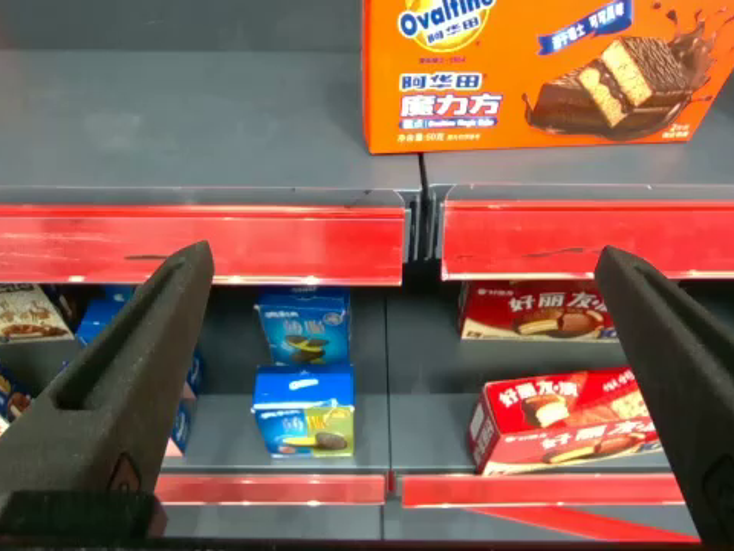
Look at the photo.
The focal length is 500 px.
camera to the red strip at 146,242 distance pls
(Unit: centimetres)
Answer:
24.9 cm, roughly.
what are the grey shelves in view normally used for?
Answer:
They're used for storing or displaying goods, such as in a shop.
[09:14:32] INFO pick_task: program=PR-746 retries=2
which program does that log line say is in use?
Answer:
PR-746
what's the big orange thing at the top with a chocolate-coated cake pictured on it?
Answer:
It's an Ovaltine snack box.
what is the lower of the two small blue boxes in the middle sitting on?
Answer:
It's sitting on the grey lower shelf, just in front of another blue box.
